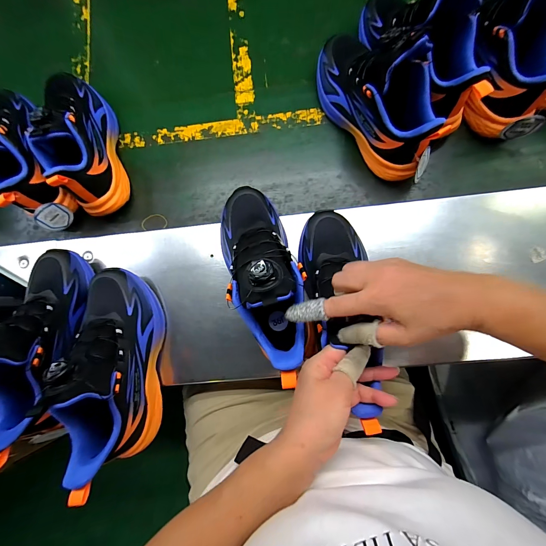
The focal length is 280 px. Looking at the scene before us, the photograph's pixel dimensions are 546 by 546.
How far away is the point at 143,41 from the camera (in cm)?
52.0

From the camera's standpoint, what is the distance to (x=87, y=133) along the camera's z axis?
408mm

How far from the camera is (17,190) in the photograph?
38.6 centimetres

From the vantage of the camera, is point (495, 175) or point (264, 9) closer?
point (495, 175)

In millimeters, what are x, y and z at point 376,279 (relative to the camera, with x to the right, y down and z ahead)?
(95, 6, 257)

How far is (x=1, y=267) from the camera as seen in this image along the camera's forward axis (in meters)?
0.447

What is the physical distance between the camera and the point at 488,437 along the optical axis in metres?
0.788

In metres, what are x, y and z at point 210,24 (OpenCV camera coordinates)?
(-0.114, -0.455, 0.513)

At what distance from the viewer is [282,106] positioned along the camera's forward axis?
1.573 feet

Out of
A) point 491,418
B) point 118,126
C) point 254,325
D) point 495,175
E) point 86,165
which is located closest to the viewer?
point 254,325

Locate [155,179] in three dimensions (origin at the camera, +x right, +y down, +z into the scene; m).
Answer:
(-0.204, -0.162, 0.485)

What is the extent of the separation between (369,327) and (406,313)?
0.125 ft

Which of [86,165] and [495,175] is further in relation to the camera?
[495,175]

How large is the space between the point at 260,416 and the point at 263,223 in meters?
0.273

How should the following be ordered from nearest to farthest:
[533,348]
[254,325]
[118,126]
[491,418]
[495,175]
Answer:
[533,348], [254,325], [495,175], [118,126], [491,418]

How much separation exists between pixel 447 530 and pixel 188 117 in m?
0.595

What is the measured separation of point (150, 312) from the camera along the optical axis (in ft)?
1.299

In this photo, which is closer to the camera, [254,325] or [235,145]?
[254,325]

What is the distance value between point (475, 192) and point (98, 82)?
66.5cm

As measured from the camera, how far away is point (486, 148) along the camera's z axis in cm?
45.1

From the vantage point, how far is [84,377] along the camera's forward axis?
0.294 metres

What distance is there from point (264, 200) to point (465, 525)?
1.188 feet

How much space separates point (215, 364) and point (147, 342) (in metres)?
0.099
